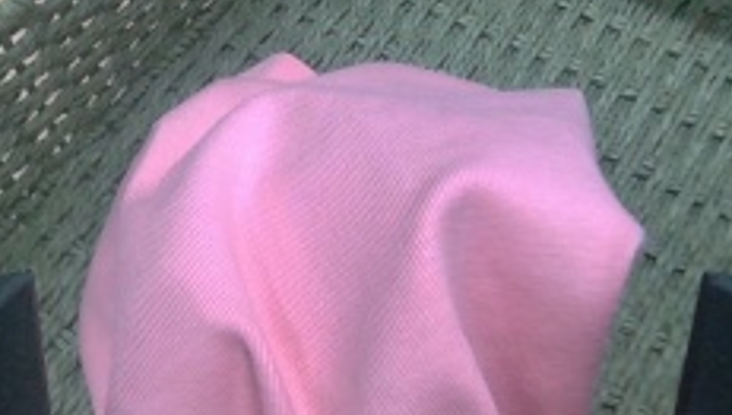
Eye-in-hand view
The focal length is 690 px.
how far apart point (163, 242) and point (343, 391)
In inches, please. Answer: 1.8
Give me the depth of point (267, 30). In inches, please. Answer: 10.3
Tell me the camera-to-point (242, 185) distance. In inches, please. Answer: 5.2
